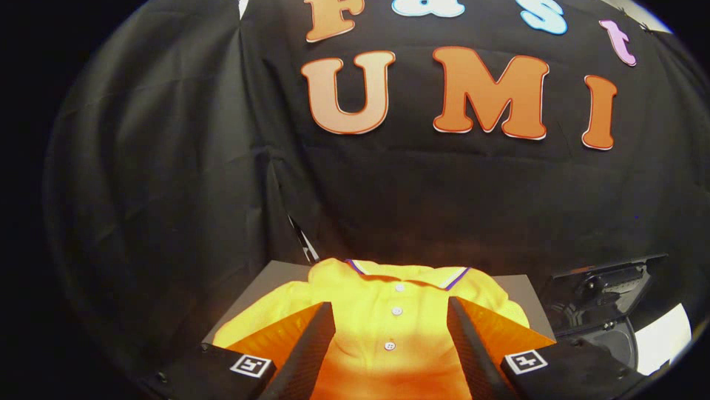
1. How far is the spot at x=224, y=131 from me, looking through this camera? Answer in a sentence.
The distance from the camera to the spot at x=224, y=131 is 0.667 m.
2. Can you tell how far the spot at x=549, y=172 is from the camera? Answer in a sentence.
The distance between the lens and the spot at x=549, y=172 is 0.602 m.
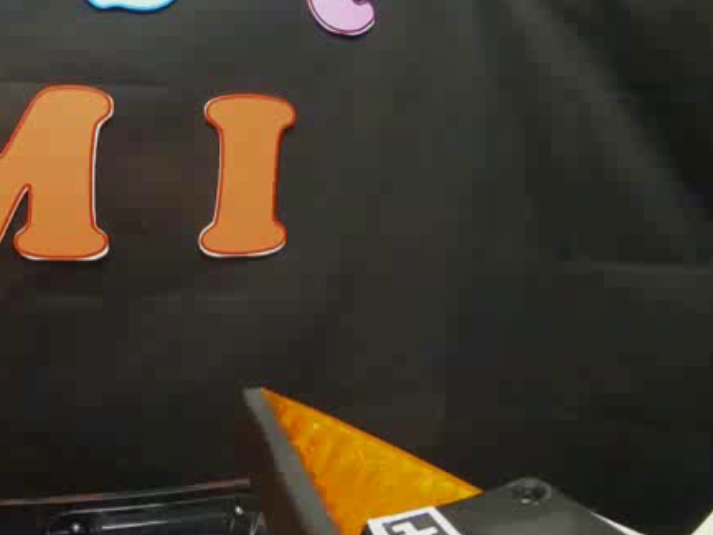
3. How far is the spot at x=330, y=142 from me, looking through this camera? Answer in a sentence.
The distance from the camera to the spot at x=330, y=142 is 0.989 m.
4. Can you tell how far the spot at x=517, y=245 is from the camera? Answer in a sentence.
The distance between the lens and the spot at x=517, y=245 is 1.237 m.
